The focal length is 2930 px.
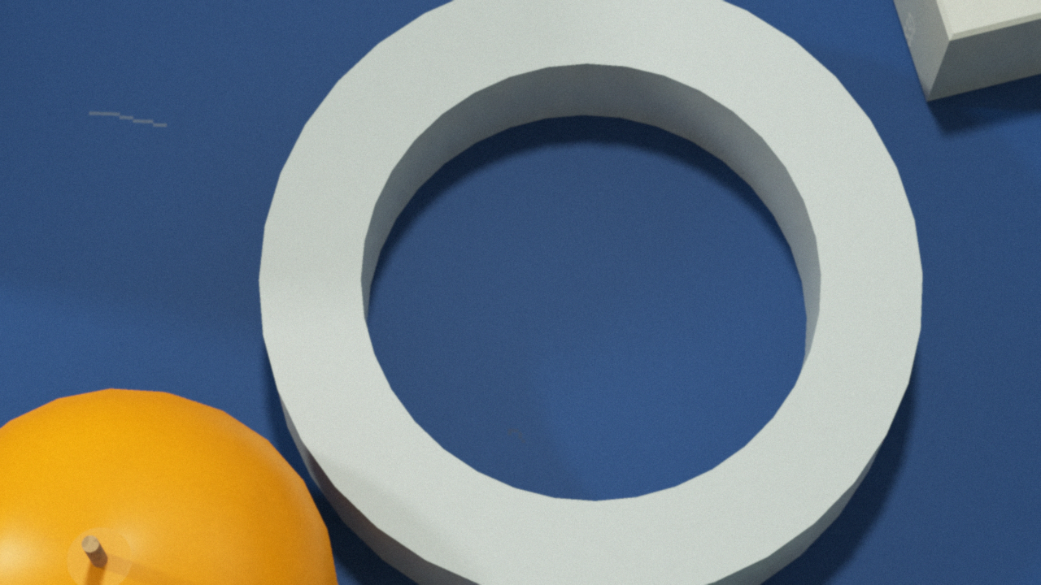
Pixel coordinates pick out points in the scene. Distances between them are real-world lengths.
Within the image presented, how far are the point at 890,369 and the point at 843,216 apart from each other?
0.027 meters

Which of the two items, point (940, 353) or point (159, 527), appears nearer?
point (159, 527)

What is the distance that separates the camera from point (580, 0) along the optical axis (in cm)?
49.9

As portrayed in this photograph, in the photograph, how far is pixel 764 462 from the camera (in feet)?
1.555

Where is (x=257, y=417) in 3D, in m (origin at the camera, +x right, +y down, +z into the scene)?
(-0.045, 0.021, 0.501)

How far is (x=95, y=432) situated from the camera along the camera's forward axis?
44.2cm

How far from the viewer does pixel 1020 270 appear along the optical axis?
510 millimetres

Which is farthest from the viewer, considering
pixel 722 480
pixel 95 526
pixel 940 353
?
pixel 940 353

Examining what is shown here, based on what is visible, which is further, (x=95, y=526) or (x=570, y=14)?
(x=570, y=14)

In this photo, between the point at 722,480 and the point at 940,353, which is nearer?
the point at 722,480

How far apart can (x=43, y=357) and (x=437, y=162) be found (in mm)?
76

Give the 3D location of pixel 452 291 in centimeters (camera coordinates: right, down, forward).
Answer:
(-1.2, 0.0, 50.8)

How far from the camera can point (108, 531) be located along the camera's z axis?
431mm

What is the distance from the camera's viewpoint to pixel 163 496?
0.435 metres

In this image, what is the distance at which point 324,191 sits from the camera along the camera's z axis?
1.600 ft

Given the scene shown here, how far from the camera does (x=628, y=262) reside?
510mm

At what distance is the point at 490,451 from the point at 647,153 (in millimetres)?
61

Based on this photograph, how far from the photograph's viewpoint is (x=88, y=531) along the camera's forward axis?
0.431m

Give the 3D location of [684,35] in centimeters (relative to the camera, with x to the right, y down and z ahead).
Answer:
(2.8, -4.4, 49.7)

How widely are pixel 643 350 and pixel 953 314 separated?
0.054 meters

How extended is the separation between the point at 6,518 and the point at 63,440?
0.015 metres

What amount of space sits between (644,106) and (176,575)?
0.130 metres

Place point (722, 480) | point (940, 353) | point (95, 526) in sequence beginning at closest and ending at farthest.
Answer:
point (95, 526) < point (722, 480) < point (940, 353)
